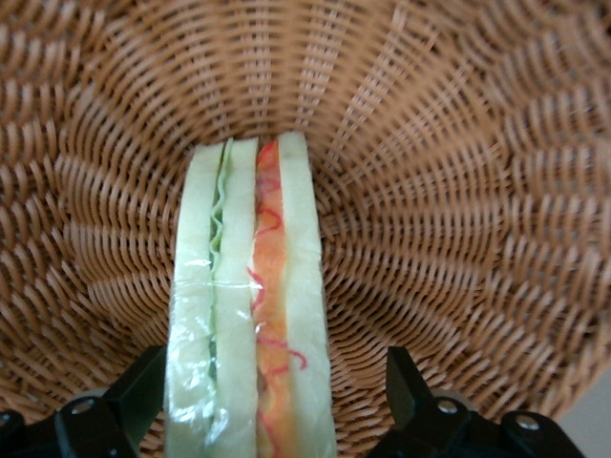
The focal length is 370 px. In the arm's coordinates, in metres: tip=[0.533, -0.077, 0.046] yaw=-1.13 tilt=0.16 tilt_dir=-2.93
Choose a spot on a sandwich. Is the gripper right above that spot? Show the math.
Sandwich: pixel (250, 304)
Where the gripper would land: (286, 314)
Offset right in the picture ≈ -0.004 m
Offset up in the picture ≈ 0.044 m
Picture right, in the arm's axes = (cos(yaw), sin(yaw)) = (cos(-1.13), sin(-1.13)) = (0.427, -0.904)
Picture up, in the arm's axes = (-sin(yaw), cos(yaw)) = (0.904, 0.427)
Move = offset right * picture right + offset up * picture up = -0.004 * (0.427, -0.904) + 0.044 * (0.904, 0.427) = (0.038, 0.022) m
New position = tip + move = (0.533, -0.077) + (0.038, 0.022) = (0.571, -0.055) m
Length of the move = sqrt(0.038^2 + 0.022^2) = 0.044 m
Lined up (within 0.02 m)? 0.044 >= 0.02, so no
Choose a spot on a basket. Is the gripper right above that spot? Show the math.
Basket: pixel (457, 192)
Where the gripper would land: (286, 314)
Offset right in the picture ≈ 0.083 m
Offset up in the picture ≈ 0.065 m
Picture right, in the arm's axes = (cos(yaw), sin(yaw)) = (cos(-1.13), sin(-1.13)) = (0.427, -0.904)
Picture up, in the arm's axes = (-sin(yaw), cos(yaw)) = (0.904, 0.427)
Move = offset right * picture right + offset up * picture up = 0.083 * (0.427, -0.904) + 0.065 * (0.904, 0.427) = (0.094, -0.047) m
New position = tip + move = (0.533, -0.077) + (0.094, -0.047) = (0.627, -0.124) m
Length of the move = sqrt(0.094^2 + (-0.047)^2) = 0.105 m
Lined up (within 0.02 m)? 0.105 >= 0.02, so no
